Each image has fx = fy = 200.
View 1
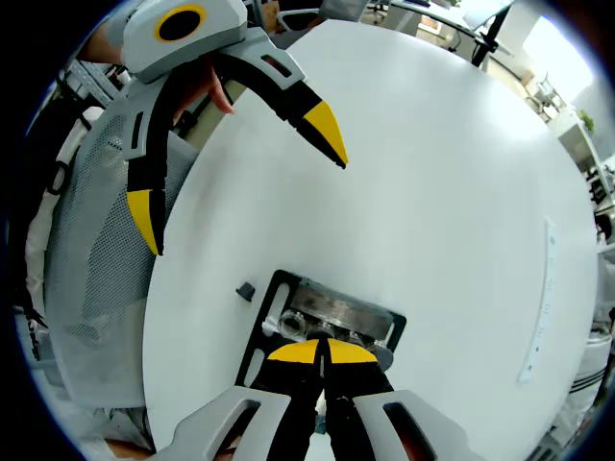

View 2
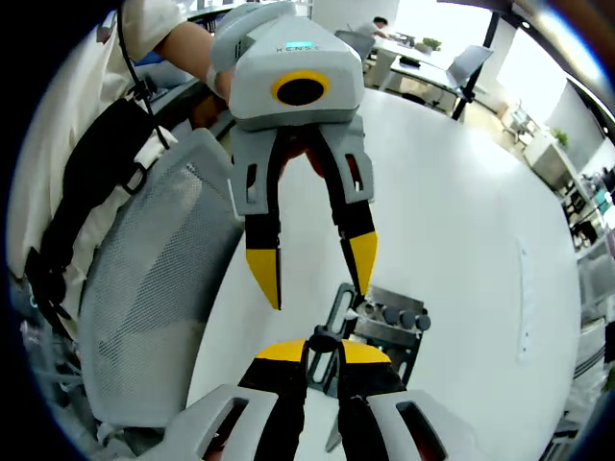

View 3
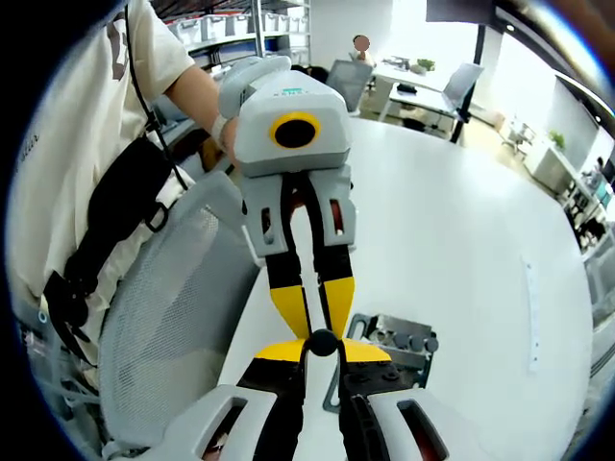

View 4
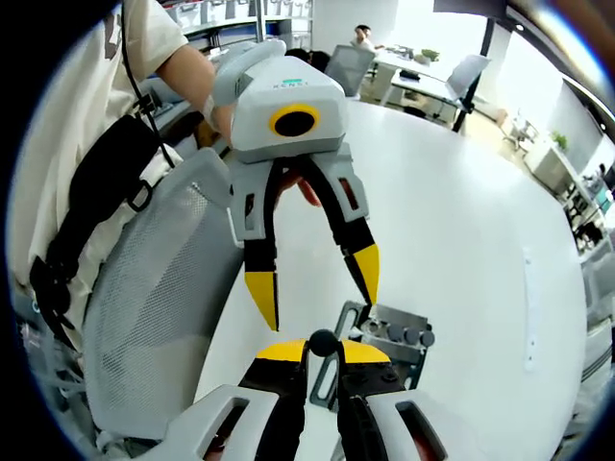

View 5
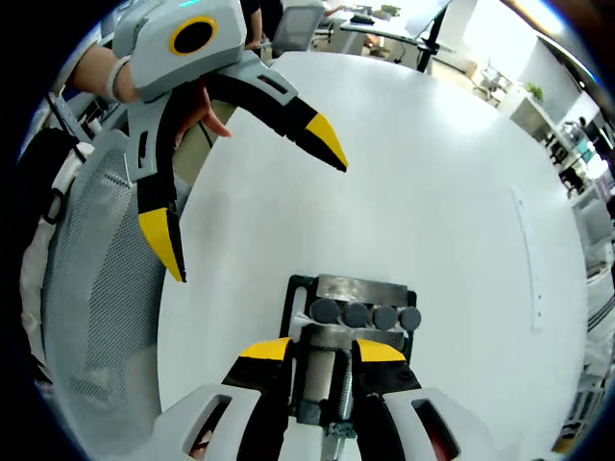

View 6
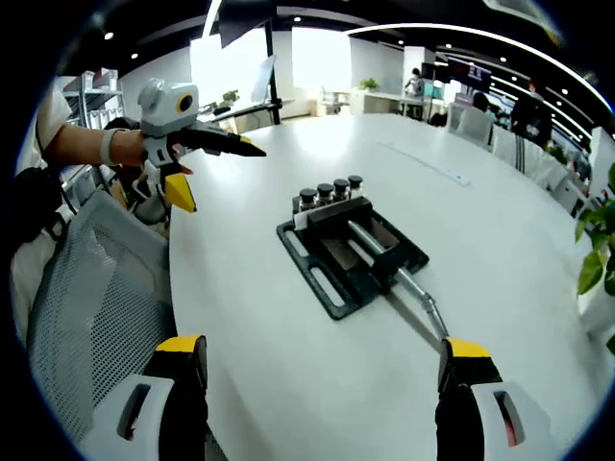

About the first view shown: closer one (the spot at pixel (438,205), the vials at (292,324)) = The vials at (292,324).
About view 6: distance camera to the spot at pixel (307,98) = 374.3 centimetres.
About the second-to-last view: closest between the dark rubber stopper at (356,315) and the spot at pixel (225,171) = The dark rubber stopper at (356,315).
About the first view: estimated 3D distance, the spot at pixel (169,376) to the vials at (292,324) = 22.1 centimetres.
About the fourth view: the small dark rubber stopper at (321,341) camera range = 11.9 centimetres.
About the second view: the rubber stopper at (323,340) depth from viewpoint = 11.3 centimetres.
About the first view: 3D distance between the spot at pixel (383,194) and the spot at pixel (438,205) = 7.0 centimetres.
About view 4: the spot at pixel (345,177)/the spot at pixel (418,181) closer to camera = The spot at pixel (345,177).
